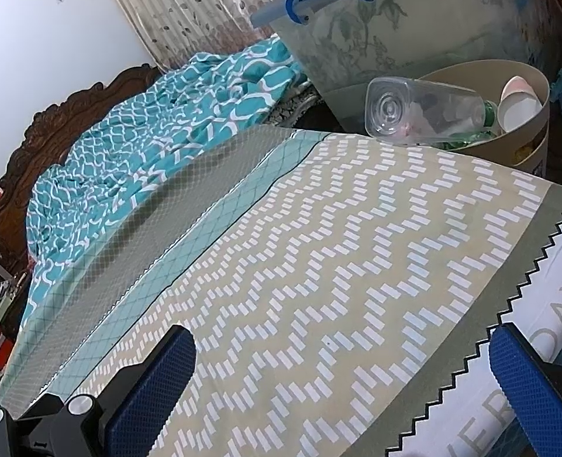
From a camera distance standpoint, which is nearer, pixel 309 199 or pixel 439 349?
pixel 439 349

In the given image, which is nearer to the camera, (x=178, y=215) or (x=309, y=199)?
(x=309, y=199)

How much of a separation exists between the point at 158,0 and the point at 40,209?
1.424 meters

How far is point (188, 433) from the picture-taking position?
0.728ft

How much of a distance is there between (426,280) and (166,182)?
0.542 m

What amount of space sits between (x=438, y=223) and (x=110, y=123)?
2.305m

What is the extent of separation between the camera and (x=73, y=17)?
6.506ft

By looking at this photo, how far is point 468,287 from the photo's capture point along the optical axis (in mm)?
184

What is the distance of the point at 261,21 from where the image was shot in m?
0.598

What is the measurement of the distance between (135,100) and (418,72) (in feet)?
6.928

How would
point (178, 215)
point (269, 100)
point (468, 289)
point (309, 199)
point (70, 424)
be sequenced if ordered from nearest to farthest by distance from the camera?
point (70, 424) → point (468, 289) → point (309, 199) → point (178, 215) → point (269, 100)

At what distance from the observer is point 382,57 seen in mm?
507

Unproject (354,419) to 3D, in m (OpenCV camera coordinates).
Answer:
(0.036, 0.101, 0.169)

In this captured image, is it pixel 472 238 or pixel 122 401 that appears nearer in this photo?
pixel 122 401

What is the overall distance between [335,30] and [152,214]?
0.447 metres

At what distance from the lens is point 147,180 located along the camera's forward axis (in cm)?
80.1

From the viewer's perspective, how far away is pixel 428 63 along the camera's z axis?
46.1cm

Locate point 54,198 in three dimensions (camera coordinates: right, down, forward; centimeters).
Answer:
(-135.7, -17.8, 183.4)

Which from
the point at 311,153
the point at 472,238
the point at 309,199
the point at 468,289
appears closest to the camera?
the point at 468,289

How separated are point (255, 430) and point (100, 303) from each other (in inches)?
15.53

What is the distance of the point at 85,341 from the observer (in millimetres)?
435

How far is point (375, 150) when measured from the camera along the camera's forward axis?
332 millimetres

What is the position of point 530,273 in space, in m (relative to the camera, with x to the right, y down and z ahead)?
(0.137, 0.025, 0.164)
